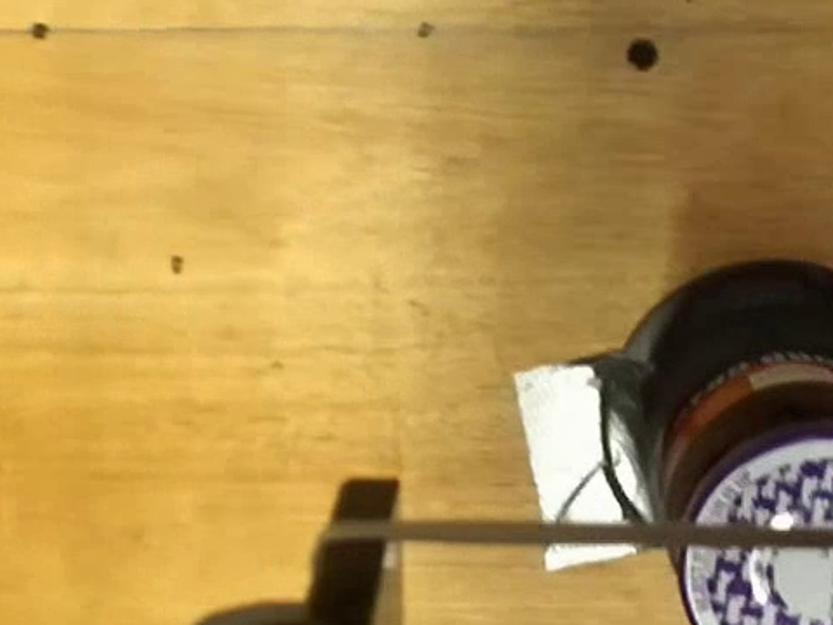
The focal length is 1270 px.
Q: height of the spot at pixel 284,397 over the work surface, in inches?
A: 0.0
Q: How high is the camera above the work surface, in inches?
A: 16.4
